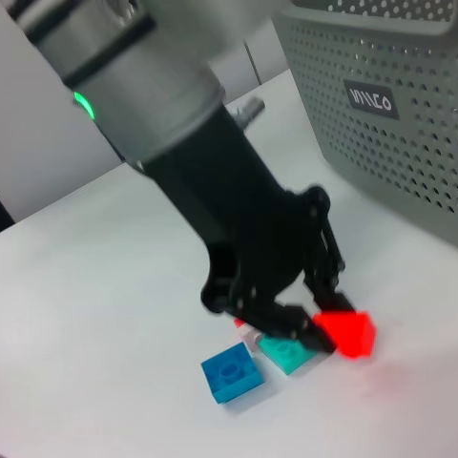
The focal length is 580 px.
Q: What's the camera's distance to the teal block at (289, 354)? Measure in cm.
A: About 35 centimetres
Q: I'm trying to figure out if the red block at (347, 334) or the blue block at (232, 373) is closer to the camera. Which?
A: The red block
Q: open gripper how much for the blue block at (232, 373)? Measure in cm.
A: About 3 centimetres
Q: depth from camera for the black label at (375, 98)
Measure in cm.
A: About 37 centimetres
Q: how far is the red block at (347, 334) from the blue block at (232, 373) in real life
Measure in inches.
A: About 3 inches
